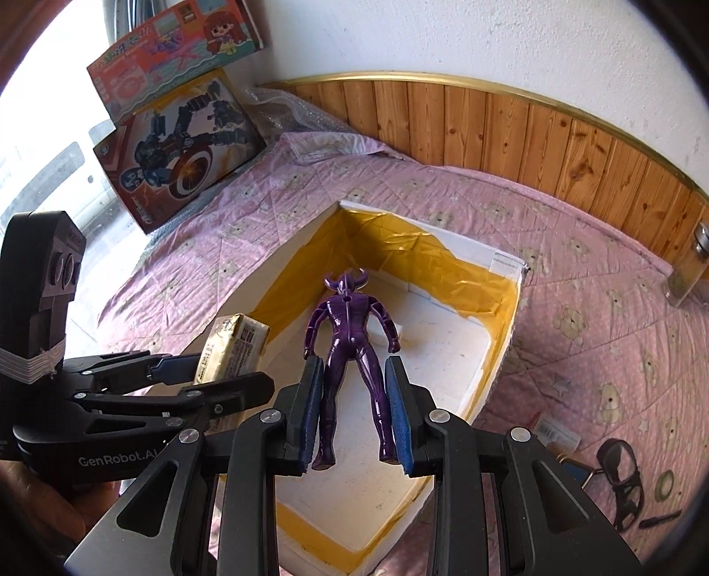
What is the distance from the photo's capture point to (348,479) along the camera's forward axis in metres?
0.228

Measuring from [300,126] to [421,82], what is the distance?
1.187ft

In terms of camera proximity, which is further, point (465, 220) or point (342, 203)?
point (465, 220)

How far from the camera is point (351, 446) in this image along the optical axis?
25.0 centimetres

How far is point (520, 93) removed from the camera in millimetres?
342

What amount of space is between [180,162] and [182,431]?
0.774 m

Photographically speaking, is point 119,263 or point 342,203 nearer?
point 342,203

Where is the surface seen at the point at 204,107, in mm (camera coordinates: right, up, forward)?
(-416, 529, 556)

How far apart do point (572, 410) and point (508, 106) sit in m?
0.535

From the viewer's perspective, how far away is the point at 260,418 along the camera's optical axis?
0.073 metres

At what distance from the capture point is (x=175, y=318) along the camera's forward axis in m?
0.397

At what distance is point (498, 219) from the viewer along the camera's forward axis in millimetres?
443

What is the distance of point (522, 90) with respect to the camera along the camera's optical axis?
0.337 meters

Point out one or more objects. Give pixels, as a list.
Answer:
- glass jar (689, 270)

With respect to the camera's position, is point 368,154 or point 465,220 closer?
point 465,220

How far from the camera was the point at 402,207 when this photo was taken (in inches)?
19.37

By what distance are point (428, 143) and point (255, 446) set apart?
67.4 centimetres

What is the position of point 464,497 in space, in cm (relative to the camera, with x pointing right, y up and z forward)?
(2.5, -4.5, 4.4)
